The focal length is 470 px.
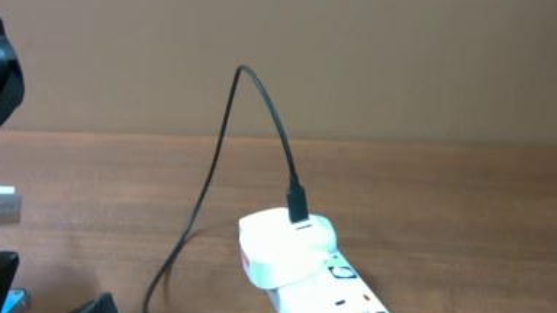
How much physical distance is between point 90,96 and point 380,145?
0.403 meters

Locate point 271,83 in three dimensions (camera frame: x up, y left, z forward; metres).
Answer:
(0.096, 0.006, 0.625)

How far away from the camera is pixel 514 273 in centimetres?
36.9

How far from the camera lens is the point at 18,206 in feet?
1.268

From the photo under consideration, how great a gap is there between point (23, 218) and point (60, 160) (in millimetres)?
136

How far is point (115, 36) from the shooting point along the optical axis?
0.639 m

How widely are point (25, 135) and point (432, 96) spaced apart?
1.846ft

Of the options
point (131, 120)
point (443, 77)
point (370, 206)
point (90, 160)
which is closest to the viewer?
point (370, 206)

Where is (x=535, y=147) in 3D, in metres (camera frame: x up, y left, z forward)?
(0.012, -0.339, 0.578)

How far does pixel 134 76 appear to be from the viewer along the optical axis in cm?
65.9

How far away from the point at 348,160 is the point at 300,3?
0.199m

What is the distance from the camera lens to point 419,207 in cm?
46.9

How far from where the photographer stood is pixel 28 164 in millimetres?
620

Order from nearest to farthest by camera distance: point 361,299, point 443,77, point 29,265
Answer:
point 361,299 → point 29,265 → point 443,77

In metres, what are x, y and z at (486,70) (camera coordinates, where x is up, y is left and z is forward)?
(0.109, -0.261, 0.559)

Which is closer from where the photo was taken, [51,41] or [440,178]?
[440,178]

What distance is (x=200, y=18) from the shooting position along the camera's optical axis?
0.604 m

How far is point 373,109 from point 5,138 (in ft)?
1.671

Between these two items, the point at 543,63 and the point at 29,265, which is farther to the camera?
the point at 543,63

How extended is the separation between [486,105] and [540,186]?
0.446ft

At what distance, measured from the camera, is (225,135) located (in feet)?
2.192

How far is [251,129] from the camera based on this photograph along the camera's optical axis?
0.661 metres
